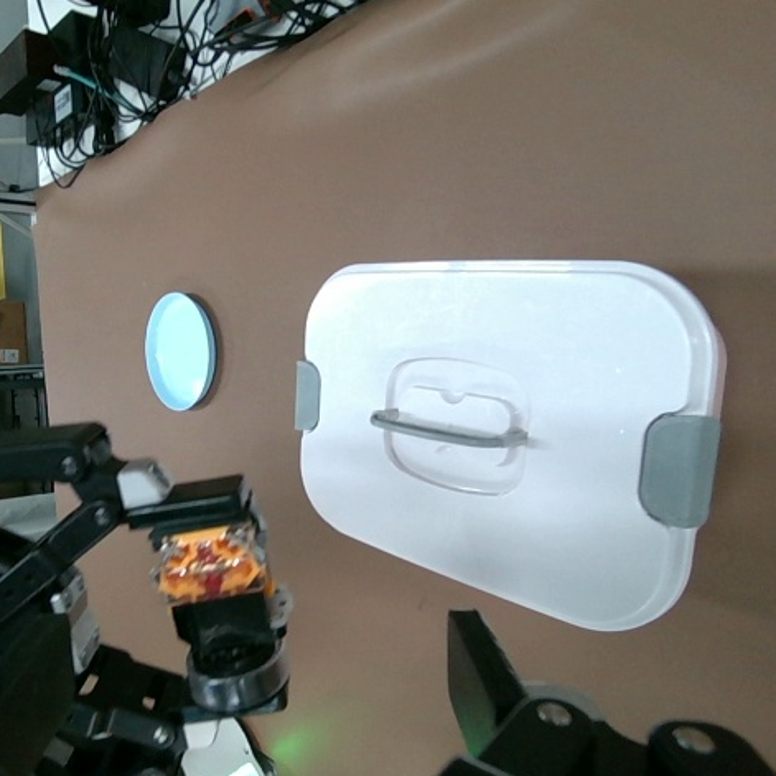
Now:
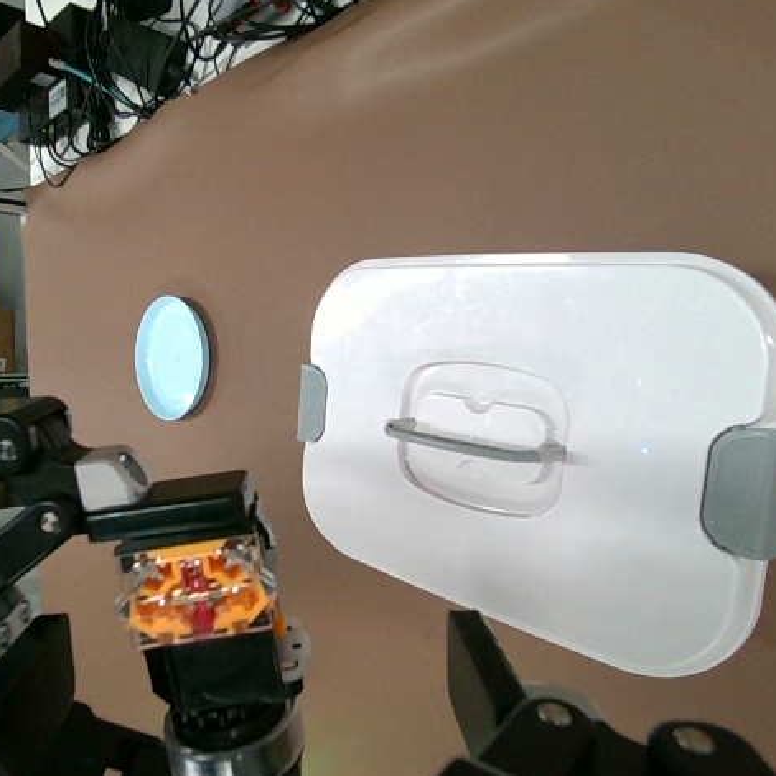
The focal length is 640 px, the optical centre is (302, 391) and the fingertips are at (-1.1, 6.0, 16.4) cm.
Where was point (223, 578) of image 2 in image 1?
[227, 554]
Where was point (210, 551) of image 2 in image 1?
[217, 534]
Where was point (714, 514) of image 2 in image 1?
[649, 490]
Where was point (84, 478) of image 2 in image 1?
[124, 484]
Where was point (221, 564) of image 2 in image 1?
[225, 544]
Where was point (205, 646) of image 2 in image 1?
[214, 603]
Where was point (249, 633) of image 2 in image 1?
[246, 593]
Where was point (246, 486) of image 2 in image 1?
[242, 488]
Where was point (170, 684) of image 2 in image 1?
[190, 630]
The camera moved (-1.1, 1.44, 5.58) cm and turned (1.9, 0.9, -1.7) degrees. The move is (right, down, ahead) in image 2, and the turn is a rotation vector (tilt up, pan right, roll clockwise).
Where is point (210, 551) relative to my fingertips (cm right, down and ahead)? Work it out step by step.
Match in image 1: (217, 534)
Lens distortion: small, but the shift is too small to rely on once the turn is undone
Depth ≈ 15.1 cm
Right of the camera = (x − centre x) × depth / focal length = (210 − 302) × 15.1 / 640 = -2.2 cm
Down from the camera = (y − centre y) × depth / focal length = (551 − 391) × 15.1 / 640 = 3.8 cm
From the fingertips = (right, down, depth) − fingertips = (-2.2, 3.8, 15.1) − (-1.1, 6.0, 16.4) = (-1.1, -2.2, -1.3) cm
Is that point where the fingertips would close? no
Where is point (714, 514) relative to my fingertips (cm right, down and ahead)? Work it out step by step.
Match in image 1: (649, 490)
Lens distortion: small
With the camera's turn undone = (649, 490) rotated by (-1.9, -0.9, 1.7) degrees = (635, 521)
Parallax in x = 635 − 714 = -79 px
Pixels from centre = 635 − 302 = 333 px
Depth = (focal length × move right − pixels from centre × move ahead) / parallax = (640 × (-1.1) − 333 × 5.58) / (-79) = (-704 − 1858.14) / (-79) = -2562.14 / (-79) = 32.4 cm
Right of the camera ≈ 21.1 cm
Down from the camera ≈ 6.3 cm
From the fingertips = (right, down, depth) − fingertips = (21.1, 6.3, 32.4) − (-1.1, 6.0, 16.4) = (22.2, 0.3, 16.0) cm
Is that point where the fingertips would close? no
